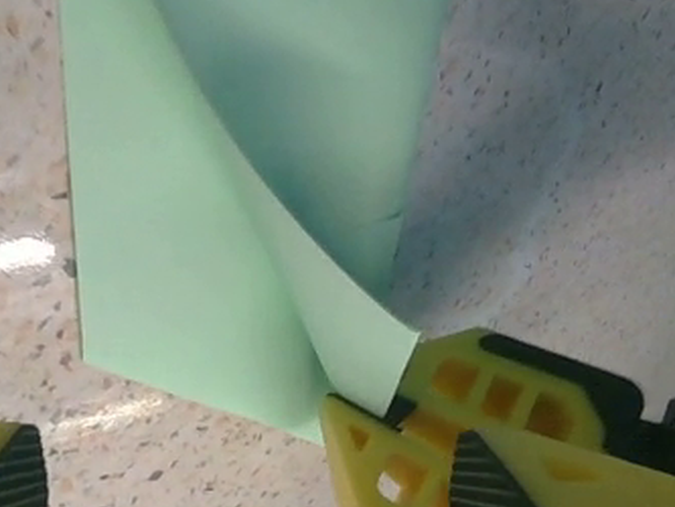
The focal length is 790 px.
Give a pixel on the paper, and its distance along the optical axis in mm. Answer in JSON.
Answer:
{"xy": [197, 234], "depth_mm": 162}

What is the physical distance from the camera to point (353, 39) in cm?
16.5

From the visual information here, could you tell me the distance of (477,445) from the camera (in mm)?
88

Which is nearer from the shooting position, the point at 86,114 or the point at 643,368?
the point at 86,114

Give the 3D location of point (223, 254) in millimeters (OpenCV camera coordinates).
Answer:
(-25, 0, 171)

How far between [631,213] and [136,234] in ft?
0.85

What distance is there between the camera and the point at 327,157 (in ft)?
0.59

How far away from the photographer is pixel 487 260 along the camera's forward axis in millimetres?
270

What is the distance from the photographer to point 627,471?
0.269 ft

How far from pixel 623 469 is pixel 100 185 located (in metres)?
0.09

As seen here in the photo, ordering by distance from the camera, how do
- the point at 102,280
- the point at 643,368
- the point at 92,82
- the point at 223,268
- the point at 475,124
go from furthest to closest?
the point at 643,368, the point at 475,124, the point at 223,268, the point at 102,280, the point at 92,82

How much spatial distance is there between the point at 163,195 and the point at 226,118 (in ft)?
0.06

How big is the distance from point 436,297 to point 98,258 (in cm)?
13.5

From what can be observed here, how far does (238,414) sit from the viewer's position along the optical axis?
207mm

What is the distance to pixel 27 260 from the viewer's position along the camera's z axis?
13.4cm

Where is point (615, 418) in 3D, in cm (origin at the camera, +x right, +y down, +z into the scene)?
(6.2, 3.7, 19.2)

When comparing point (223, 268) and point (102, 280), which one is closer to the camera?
point (102, 280)

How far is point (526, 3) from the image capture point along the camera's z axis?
8.14 inches
